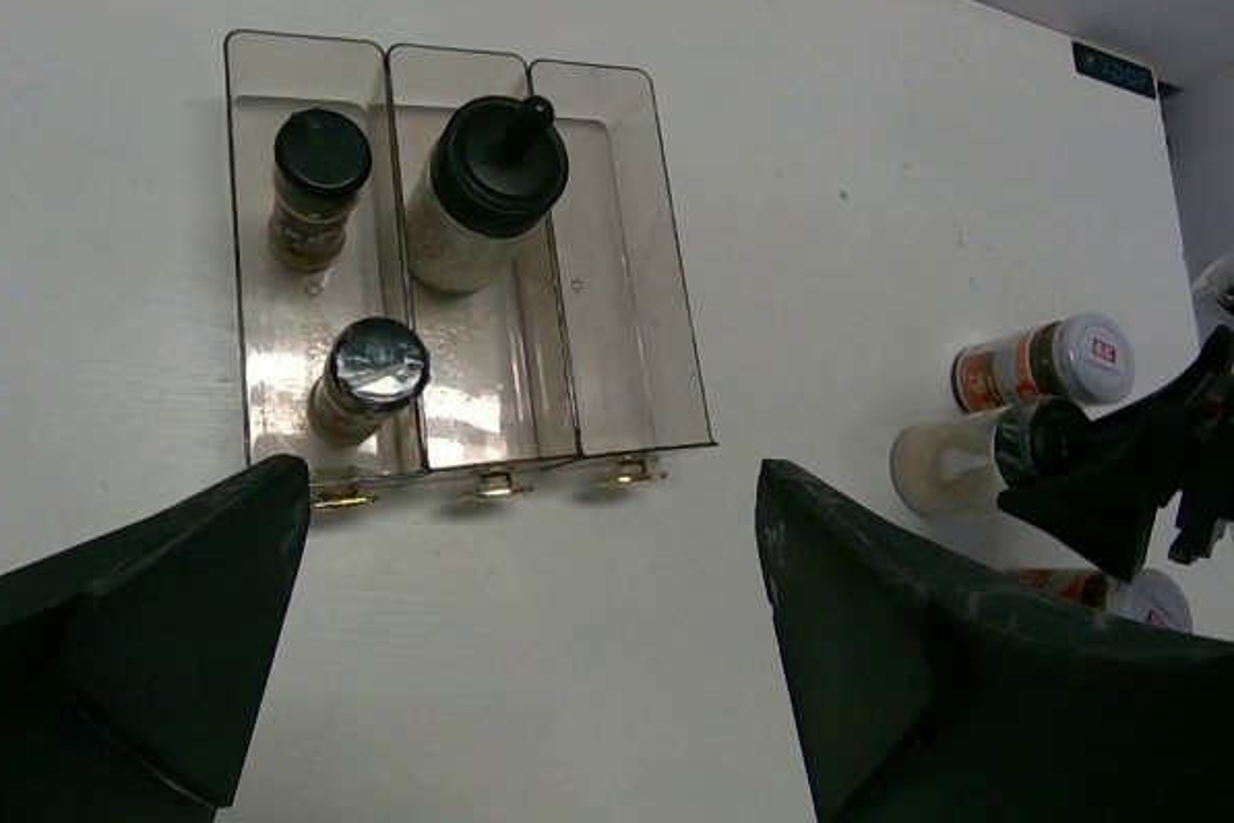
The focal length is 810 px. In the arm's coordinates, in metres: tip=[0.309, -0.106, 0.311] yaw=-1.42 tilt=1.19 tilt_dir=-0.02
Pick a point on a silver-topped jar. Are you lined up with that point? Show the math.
Silver-topped jar: pixel (377, 367)
Where the gripper would land if lowered straight down: (320, 560)
Gap right in the picture ≈ 0.003 m
Gap up in the picture ≈ 0.072 m
Picture right, in the arm's axes = (cos(yaw), sin(yaw)) = (cos(-1.42), sin(-1.42)) = (0.150, -0.989)
Picture up, in the arm's axes = (-sin(yaw), cos(yaw)) = (0.989, 0.150)
Move = gap right × picture right + gap up × picture up = 0.003 × (0.150, -0.989) + 0.072 × (0.989, 0.150) = (0.072, 0.008) m
New position = tip + move = (0.309, -0.106) + (0.072, 0.008) = (0.381, -0.098) m
Length of the move = √(0.072² + 0.008²) = 0.072 m
Lined up (within 0.02 m)? 0.072 ≥ 0.02, so no
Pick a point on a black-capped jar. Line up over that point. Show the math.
Black-capped jar: pixel (321, 149)
Where the gripper would land if lowered straight down: (320, 560)
Gap right in the picture ≈ -0.028 m
Gap up in the picture ≈ 0.165 m
Picture right, in the arm's axes = (cos(yaw), sin(yaw)) = (cos(-1.42), sin(-1.42)) = (0.150, -0.989)
Picture up, in the arm's axes = (-sin(yaw), cos(yaw)) = (0.989, 0.150)
Move = gap right × picture right + gap up × picture up = -0.028 × (0.150, -0.989) + 0.165 × (0.989, 0.150) = (0.159, 0.052) m
New position = tip + move = (0.309, -0.106) + (0.159, 0.052) = (0.468, -0.054) m
Length of the move = √(0.159² + 0.052²) = 0.167 m
Already lined up (within 0.02 m)? 0.167 ≥ 0.02, so no
